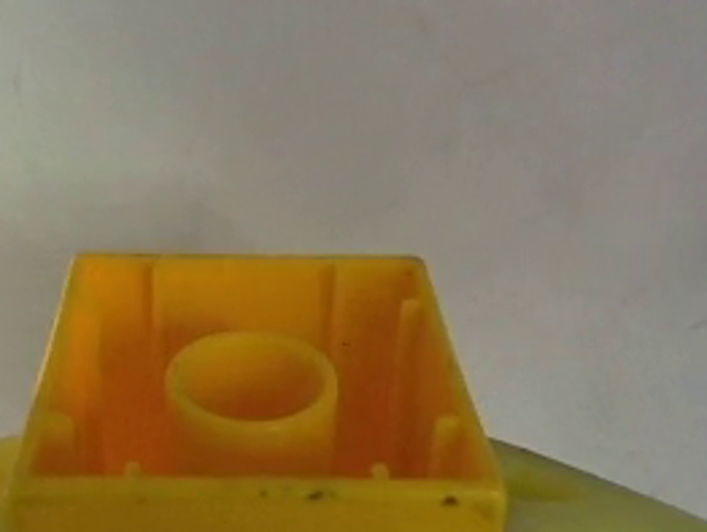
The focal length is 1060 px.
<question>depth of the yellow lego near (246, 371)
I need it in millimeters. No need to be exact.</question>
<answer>87 mm</answer>
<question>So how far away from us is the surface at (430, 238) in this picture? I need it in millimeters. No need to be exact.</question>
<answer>123 mm</answer>
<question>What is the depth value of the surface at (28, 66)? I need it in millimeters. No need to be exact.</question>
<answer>106 mm</answer>
